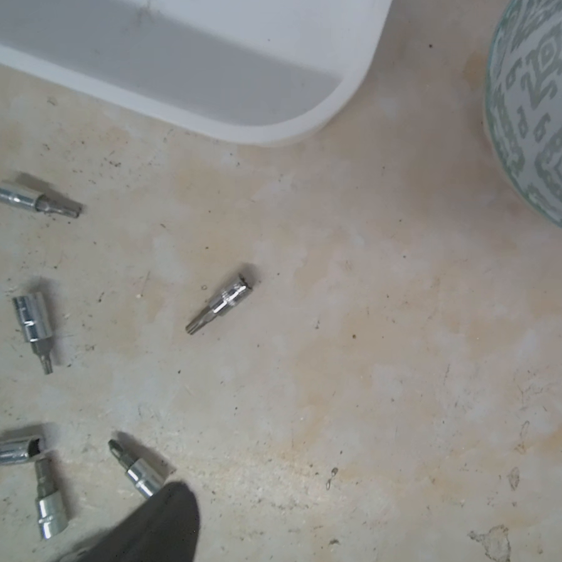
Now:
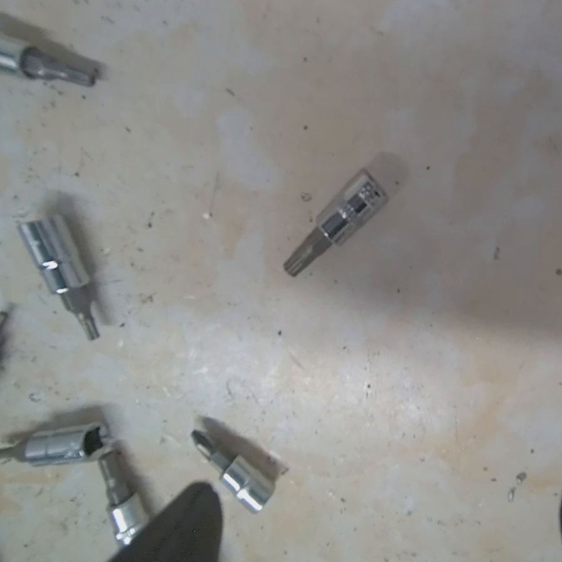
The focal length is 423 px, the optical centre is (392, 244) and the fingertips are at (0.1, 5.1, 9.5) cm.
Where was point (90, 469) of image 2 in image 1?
[26, 471]
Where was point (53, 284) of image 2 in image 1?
[28, 335]
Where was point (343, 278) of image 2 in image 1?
[223, 337]
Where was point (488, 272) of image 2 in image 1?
[313, 335]
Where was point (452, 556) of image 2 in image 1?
[288, 533]
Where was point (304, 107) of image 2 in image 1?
[207, 236]
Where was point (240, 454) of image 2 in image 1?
[142, 457]
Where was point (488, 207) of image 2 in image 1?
[312, 297]
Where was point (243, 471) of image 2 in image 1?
[142, 468]
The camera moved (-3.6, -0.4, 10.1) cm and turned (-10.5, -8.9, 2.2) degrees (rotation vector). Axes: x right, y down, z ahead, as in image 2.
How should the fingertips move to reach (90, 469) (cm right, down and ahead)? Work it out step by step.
Match in image 1: (26, 471)
Lens distortion: small
With the camera's turn undone = (26, 471) rotated by (10.5, 8.9, -2.2) degrees = (154, 372)
Shift in y = 372 − 469 = -97 px
Pixels from centre = 372 − 244 = 128 px
Depth = (focal length × move down − pixels from centre × move ahead) / shift = (423 × (-0.4) − 128 × 10.1) / (-97) = (-169.2 − 1292.8) / (-97) = -1462 / (-97) = 15.1 cm
Right of the camera ≈ -10.8 cm
Down from the camera ≈ 7.5 cm
From the fingertips = (right, down, depth) − fingertips = (-10.8, 7.5, 15.1) − (0.1, 5.1, 9.5) = (-10.9, 2.4, 5.6) cm
Is that point where the fingertips would close? no
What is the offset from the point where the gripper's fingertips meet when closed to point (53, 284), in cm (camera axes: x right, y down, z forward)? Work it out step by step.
Match in image 1: (28, 335)
Lens distortion: small
With the camera's turn undone = (28, 335) rotated by (10.5, 8.9, -2.2) degrees = (138, 262)
Shift in x = 138 − 53 = 85 px
Pixels from centre = 138 − 392 = -254 px
Depth = (focal length × move right − pixels from centre × move ahead) / shift = (423 × (-3.6) − (-254) × 10.1) / 85 = (-1522.8 − (-2565.4)) / 85 = 1042.6 / 85 = 12.3 cm
Right of the camera = (x − centre x) × depth / focal length = (53 − 392) × 12.3 / 423 = -9.9 cm
Down from the camera = (y − centre y) × depth / focal length = (284 − 244) × 12.3 / 423 = 1.2 cm
From the fingertips = (right, down, depth) − fingertips = (-9.9, 1.2, 12.3) − (0.1, 5.1, 9.5) = (-10.0, -3.9, 2.8) cm
Is that point where the fingertips would close? no
